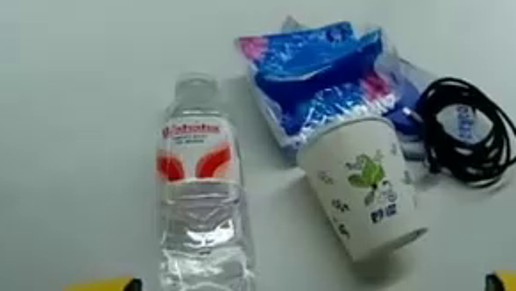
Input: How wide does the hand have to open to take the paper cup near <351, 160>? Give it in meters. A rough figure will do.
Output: Somewhere near 0.06 meters.
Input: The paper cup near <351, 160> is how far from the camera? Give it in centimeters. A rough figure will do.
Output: It's roughly 23 centimeters from the lens.
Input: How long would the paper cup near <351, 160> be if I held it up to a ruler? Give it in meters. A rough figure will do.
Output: It comes to about 0.09 meters.
